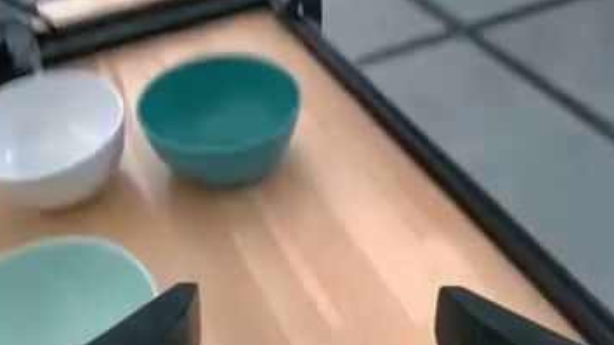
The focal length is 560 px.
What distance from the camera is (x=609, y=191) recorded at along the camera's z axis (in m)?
1.838

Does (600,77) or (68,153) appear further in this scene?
(600,77)

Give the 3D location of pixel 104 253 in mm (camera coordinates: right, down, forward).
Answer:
(-143, 57, 379)

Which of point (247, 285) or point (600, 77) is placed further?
point (600, 77)

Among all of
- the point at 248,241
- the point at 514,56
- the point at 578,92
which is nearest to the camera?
the point at 248,241

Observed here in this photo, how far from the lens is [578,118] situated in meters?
2.118

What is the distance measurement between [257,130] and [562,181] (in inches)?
62.04

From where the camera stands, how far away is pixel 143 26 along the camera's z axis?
2.379ft

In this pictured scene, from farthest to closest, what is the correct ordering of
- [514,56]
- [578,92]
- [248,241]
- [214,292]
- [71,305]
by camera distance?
[514,56] > [578,92] > [248,241] > [214,292] > [71,305]

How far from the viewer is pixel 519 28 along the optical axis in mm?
2600

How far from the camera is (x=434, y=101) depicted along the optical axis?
86.77 inches

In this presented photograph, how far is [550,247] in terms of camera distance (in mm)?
1663

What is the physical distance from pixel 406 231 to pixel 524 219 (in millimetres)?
1384

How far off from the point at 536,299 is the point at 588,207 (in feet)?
4.966

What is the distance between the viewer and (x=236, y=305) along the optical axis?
0.431 m

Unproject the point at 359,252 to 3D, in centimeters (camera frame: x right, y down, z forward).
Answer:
(4.3, 6.8, 47.2)

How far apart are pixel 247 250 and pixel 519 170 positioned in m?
1.625

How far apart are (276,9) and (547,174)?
1.425 meters

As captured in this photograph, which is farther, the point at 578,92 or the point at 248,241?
the point at 578,92

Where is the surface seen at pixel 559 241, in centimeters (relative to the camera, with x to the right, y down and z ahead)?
(73.4, 20.7, 168.0)

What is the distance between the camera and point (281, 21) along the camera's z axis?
0.753 metres

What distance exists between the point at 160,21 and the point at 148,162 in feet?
0.848

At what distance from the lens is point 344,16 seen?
2700 mm
